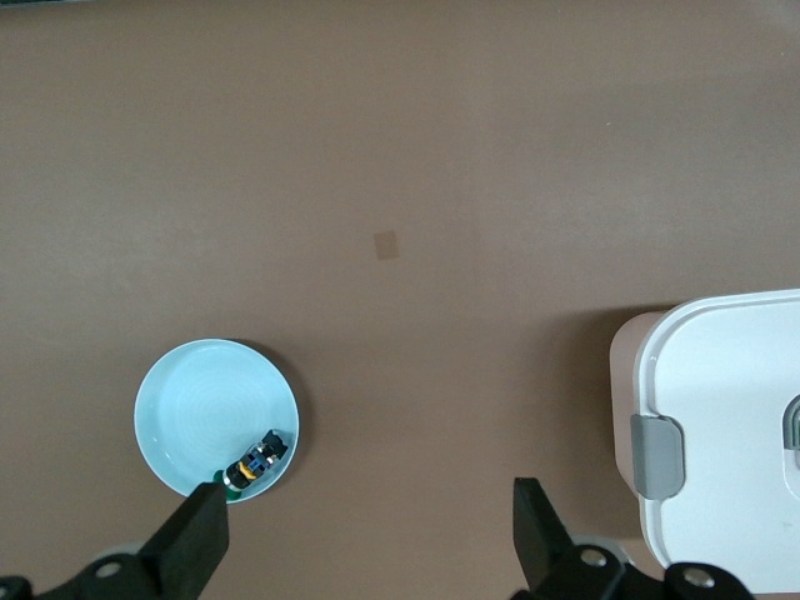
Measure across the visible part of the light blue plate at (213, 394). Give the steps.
Actual size ≈ 18.4 cm
Edge pixels: (135, 408), (298, 430)
Apparent size = √((298 − 135)² + (430 − 408)²) = 164 px
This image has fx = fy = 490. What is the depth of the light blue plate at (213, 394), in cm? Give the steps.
Depth = focal length × actual size / apparent size = 490 × 18.4 / 164 = 55.0 cm
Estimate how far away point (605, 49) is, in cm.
49.6
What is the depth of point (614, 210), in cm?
50.6
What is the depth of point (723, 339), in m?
0.365
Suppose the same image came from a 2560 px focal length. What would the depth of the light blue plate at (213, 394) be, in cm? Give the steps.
Depth = focal length × actual size / apparent size = 2560 × 18.4 / 164 = 287.2 cm
